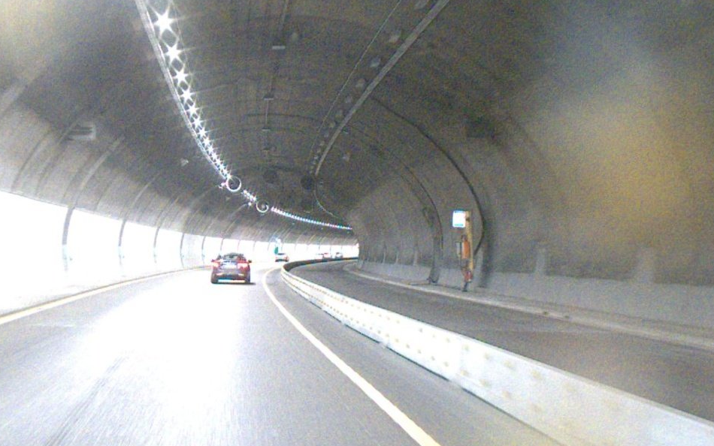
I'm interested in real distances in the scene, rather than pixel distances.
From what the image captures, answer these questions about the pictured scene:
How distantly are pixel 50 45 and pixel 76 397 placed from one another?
55.6 feet

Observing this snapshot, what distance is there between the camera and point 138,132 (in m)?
50.1

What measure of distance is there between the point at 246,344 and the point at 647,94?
11.6 m

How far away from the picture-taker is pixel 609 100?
2902 centimetres

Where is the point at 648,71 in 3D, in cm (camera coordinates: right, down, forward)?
(603, -298, 2594)

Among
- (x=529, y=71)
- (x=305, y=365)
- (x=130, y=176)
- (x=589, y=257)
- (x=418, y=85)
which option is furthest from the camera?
(x=130, y=176)

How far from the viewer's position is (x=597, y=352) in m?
19.7

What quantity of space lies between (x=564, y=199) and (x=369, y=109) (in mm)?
16299

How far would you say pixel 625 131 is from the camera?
96.7 ft

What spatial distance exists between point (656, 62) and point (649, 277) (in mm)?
6386

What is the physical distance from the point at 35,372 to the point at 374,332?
8.09 m

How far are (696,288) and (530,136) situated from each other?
428 inches

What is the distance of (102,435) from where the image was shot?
9.78 m

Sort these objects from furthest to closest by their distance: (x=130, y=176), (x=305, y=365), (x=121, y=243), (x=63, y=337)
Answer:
(x=121, y=243), (x=130, y=176), (x=63, y=337), (x=305, y=365)

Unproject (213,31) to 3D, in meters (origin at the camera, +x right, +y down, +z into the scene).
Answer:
(-4.36, -5.55, 36.81)

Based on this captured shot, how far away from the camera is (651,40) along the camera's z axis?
2460cm

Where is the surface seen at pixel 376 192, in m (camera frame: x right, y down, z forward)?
(1.18, -1.88, 78.68)

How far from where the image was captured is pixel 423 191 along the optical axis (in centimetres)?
6078

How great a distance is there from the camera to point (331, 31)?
37834 millimetres

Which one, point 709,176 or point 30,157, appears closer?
point 709,176

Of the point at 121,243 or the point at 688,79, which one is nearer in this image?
the point at 688,79

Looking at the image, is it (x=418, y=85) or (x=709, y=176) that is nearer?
(x=709, y=176)

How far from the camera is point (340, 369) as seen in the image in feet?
51.7
